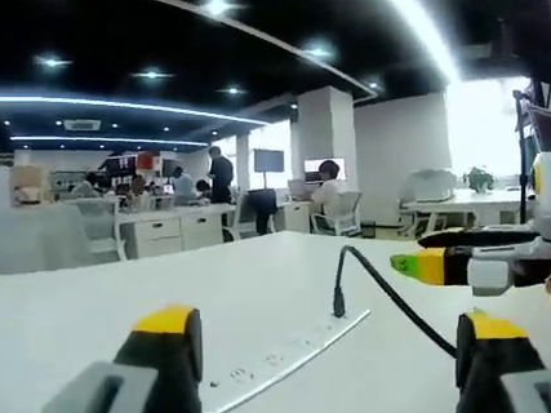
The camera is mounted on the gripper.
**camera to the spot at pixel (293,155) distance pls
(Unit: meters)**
That's 6.217 m.

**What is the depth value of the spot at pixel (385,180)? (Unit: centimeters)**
Roughly 506.5 cm from the viewpoint.

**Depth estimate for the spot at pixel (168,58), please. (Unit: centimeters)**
About 333.1 cm.

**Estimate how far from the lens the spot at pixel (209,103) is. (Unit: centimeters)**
It's roughly 522.6 cm from the lens.

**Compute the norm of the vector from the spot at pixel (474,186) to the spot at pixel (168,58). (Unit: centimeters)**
That's roughly 440.2 cm.

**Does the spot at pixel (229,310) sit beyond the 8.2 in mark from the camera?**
yes

